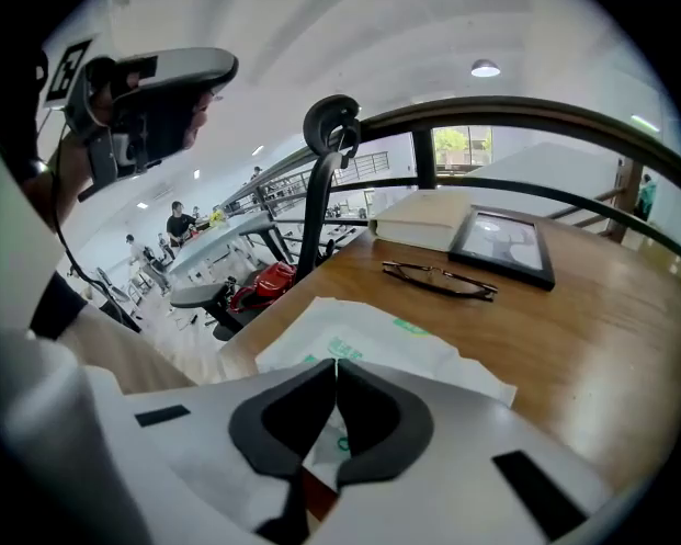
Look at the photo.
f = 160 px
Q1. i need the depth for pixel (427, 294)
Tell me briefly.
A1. The estimated depth of pixel (427, 294) from the camera is 185 mm.

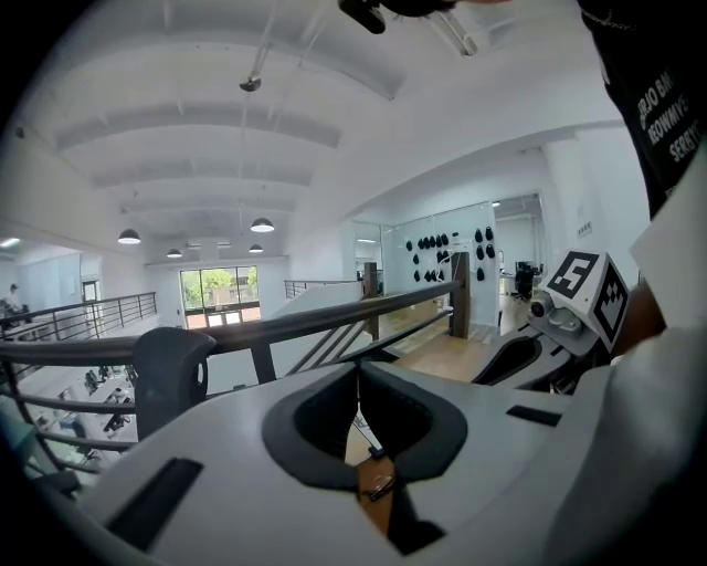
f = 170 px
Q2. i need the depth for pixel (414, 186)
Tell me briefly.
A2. The estimated depth of pixel (414, 186) from the camera is 1882 mm.

